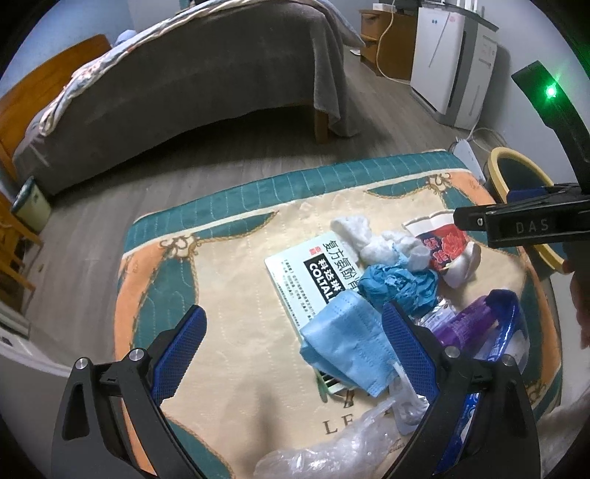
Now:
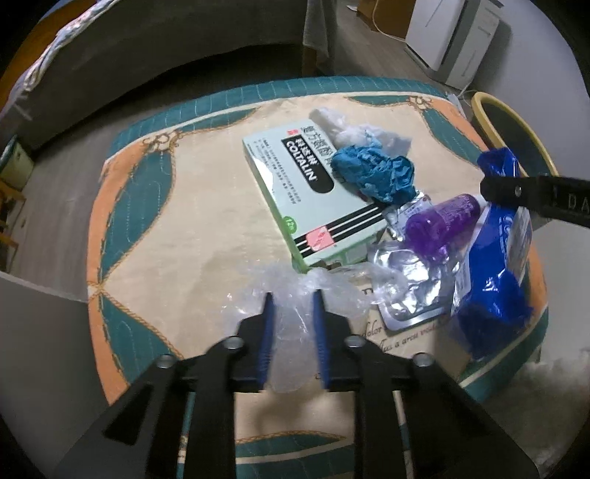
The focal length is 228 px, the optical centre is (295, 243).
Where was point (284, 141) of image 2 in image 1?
[307, 263]
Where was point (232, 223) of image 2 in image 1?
[260, 347]
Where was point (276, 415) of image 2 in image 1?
out of view
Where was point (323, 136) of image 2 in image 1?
[346, 253]
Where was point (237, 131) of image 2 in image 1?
[257, 243]
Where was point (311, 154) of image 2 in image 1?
[334, 278]
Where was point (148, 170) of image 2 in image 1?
[169, 278]
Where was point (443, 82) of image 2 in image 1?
[452, 125]
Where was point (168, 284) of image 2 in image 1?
[202, 398]
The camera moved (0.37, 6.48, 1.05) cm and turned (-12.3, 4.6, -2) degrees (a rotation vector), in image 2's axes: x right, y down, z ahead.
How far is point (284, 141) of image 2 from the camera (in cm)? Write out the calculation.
Same point in image 1: (307, 263)
Lens distortion: too large to triangulate
Depth ≈ 18.6 cm
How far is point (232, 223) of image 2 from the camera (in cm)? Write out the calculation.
Same point in image 1: (260, 347)
Lens distortion: too large to triangulate
Depth ≈ 18.1 cm
